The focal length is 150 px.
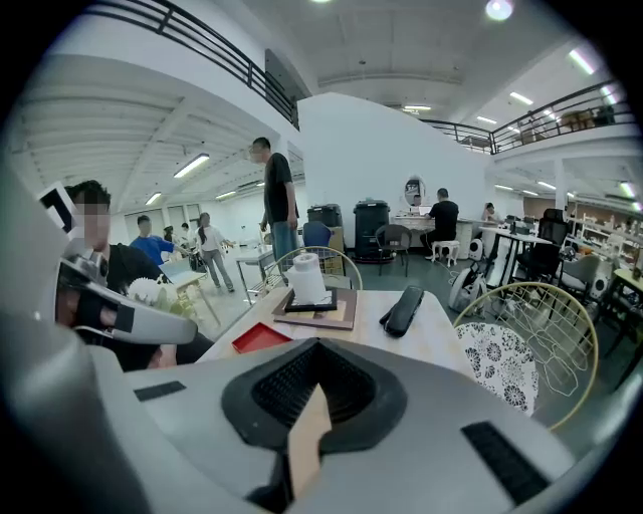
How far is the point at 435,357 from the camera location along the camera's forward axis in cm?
23.7

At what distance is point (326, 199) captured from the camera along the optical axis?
283.8cm

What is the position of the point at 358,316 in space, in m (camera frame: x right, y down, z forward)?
(0.104, 0.159, 0.409)

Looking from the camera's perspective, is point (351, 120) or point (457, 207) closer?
point (457, 207)

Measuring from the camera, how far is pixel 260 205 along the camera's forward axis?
14.745ft

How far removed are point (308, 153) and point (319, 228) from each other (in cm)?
187.9

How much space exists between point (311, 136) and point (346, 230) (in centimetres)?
206.8

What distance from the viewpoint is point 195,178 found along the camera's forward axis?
3.11m

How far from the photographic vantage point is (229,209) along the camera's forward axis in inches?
186.62

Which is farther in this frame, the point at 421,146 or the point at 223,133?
the point at 421,146

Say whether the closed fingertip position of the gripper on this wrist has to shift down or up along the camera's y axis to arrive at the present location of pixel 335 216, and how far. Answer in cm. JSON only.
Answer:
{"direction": "up", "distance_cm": 78.5}

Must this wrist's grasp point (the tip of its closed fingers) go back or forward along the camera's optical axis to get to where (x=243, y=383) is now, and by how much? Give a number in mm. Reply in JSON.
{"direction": "back", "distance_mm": 59}

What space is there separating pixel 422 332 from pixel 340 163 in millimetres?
3075

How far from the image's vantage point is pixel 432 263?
221.9 centimetres

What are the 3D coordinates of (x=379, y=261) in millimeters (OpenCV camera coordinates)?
(960, 10, 2430)

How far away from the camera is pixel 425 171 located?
92.80 inches

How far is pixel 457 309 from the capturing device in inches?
43.27

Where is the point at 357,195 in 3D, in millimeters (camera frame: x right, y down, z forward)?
(679, -1257, 2721)

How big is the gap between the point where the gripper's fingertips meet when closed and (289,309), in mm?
333

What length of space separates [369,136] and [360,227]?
184.7 centimetres

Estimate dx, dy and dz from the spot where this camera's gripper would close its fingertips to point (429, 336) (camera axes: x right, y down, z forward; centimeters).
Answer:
(26.2, 12.7, 18.6)

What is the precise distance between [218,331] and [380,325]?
1.91 m

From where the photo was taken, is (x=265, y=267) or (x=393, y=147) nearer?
(x=265, y=267)

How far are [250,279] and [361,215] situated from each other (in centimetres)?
224.6

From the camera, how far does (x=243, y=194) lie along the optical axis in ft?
14.73
